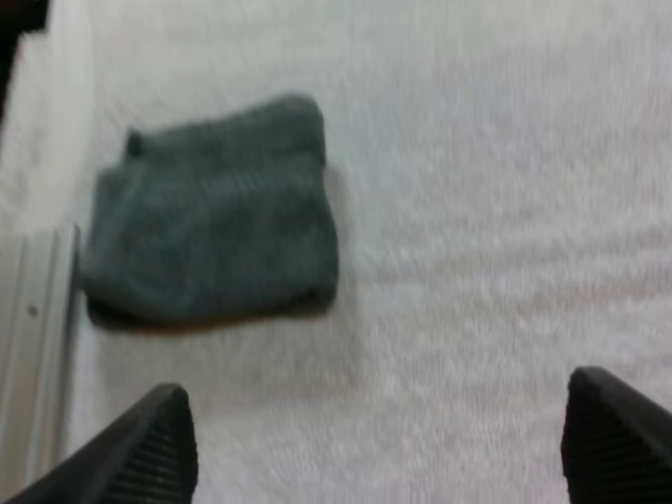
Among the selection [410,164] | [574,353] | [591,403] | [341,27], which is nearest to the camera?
[591,403]

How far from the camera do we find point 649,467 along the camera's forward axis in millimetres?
77

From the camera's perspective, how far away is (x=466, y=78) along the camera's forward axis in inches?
17.36

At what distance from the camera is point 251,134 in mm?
391

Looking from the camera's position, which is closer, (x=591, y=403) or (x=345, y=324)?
(x=591, y=403)

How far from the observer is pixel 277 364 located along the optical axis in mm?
342

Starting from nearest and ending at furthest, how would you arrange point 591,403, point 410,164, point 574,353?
point 591,403 → point 574,353 → point 410,164

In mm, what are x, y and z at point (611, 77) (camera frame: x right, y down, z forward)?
(172, -123, 424)

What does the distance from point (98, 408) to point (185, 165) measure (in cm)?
15.0

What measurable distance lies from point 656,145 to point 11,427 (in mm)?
399

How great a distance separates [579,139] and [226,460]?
0.280 m

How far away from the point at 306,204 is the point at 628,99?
221mm

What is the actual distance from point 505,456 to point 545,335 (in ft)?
0.221

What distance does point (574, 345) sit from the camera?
1.076 ft

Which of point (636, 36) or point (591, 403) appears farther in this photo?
point (636, 36)

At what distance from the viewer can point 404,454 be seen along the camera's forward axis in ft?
1.016

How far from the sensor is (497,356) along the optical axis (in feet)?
1.084

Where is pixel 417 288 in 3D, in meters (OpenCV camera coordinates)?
(0.038, 0.014, 0.357)

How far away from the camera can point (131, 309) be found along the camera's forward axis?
0.352 m

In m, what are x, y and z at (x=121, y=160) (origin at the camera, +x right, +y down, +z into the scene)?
(-0.149, -0.068, 0.421)

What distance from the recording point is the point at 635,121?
40.1cm

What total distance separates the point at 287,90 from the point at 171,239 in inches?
6.19
